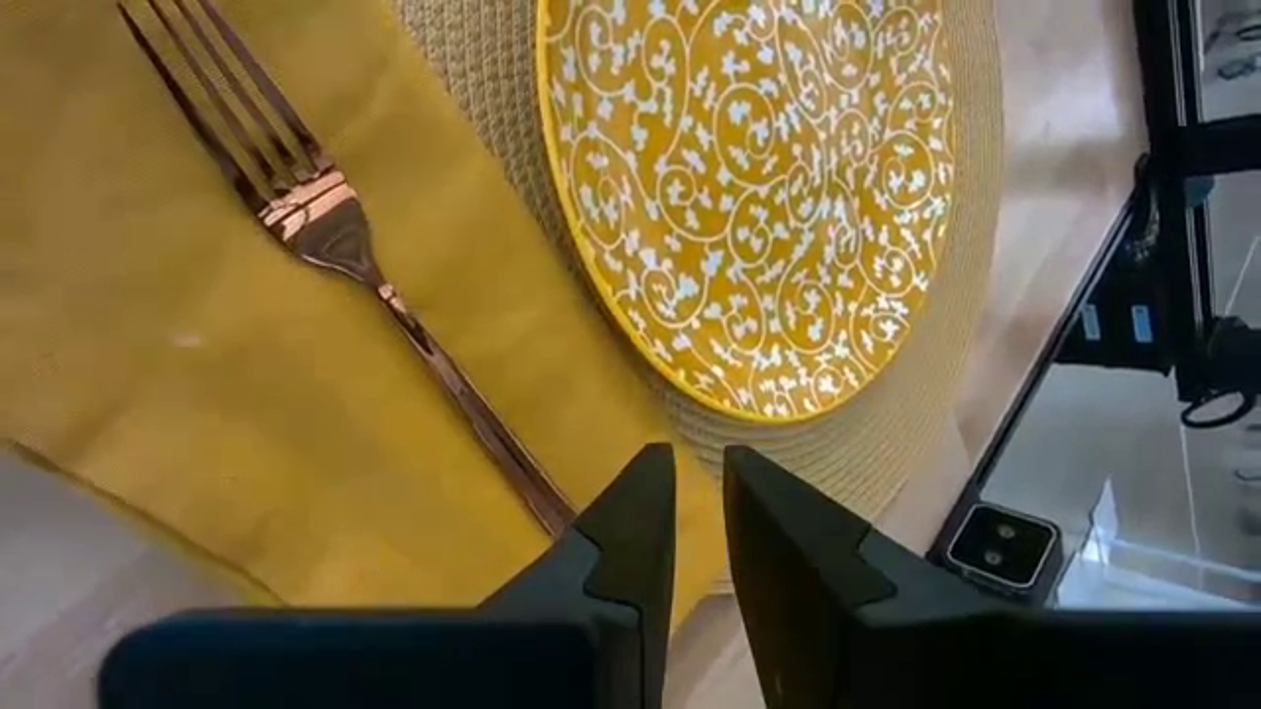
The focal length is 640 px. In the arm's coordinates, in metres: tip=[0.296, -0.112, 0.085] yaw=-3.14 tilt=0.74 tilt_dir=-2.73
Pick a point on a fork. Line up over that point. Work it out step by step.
Fork: at (304, 205)
Spot straight below the gripper: (481, 413)
Gap right in the image ≈ -0.042 m
Gap up in the image ≈ 0.050 m
Image right, in the arm's axes = (cos(yaw), sin(yaw)) = (cos(-3.14), sin(-3.14)) = (-1.000, -0.002)
Image up, in the arm's axes = (-sin(yaw), cos(yaw)) = (0.002, -1.000)
Move = gap right * image right + gap up * image up = -0.042 * (-1.000, -0.002) + 0.050 * (0.002, -1.000) = (0.042, -0.050) m
New position = tip + move = (0.296, -0.112) + (0.042, -0.050) = (0.338, -0.162) m
Length of the move = sqrt(0.042^2 + (-0.050)^2) = 0.065 m
Lined up before moving (within 0.02 m)? 0.065 >= 0.02, so no
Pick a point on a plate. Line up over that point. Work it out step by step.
Plate: at (751, 121)
Spot straight below the gripper: (481, 413)
Gap right in the image ≈ 0.102 m
Gap up in the image ≈ 0.094 m
Image right, in the arm's axes = (cos(yaw), sin(yaw)) = (cos(-3.14), sin(-3.14)) = (-1.000, -0.002)
Image up, in the arm's axes = (-sin(yaw), cos(yaw)) = (0.002, -1.000)
Move = gap right * image right + gap up * image up = 0.102 * (-1.000, -0.002) + 0.094 * (0.002, -1.000) = (-0.102, -0.094) m
New position = tip + move = (0.296, -0.112) + (-0.102, -0.094) = (0.194, -0.206) m
Length of the move = sqrt((-0.102)^2 + (-0.094)^2) = 0.139 m
Lined up before moving (within 0.02 m)? 0.139 >= 0.02, so no
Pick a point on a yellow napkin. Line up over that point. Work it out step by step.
Yellow napkin: at (217, 383)
Spot straight below the gripper: (481, 413)
Gap right in the image ≈ -0.059 m
Gap up in the image ≈ 0.012 m
Image right, in the arm's axes = (cos(yaw), sin(yaw)) = (cos(-3.14), sin(-3.14)) = (-1.000, -0.002)
Image up, in the arm's axes = (-sin(yaw), cos(yaw)) = (0.002, -1.000)
Move = gap right * image right + gap up * image up = -0.059 * (-1.000, -0.002) + 0.012 * (0.002, -1.000) = (0.059, -0.012) m
New position = tip + move = (0.296, -0.112) + (0.059, -0.012) = (0.355, -0.124) m
Length of the move = sqrt(0.059^2 + (-0.012)^2) = 0.060 m
Lined up before moving (within 0.02 m)? 0.060 >= 0.02, so no
